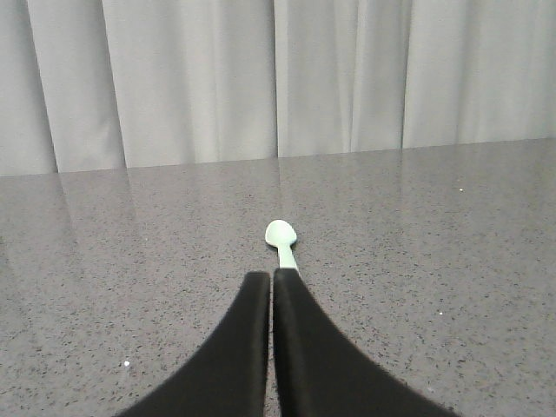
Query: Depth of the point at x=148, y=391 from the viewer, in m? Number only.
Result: 0.268
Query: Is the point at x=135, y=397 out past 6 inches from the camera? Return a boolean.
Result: true
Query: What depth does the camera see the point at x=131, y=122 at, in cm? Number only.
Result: 73.9
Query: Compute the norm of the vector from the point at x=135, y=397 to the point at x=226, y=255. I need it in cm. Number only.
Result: 17.9
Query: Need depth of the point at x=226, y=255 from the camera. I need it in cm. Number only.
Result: 42.7
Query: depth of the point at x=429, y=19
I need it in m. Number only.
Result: 0.712
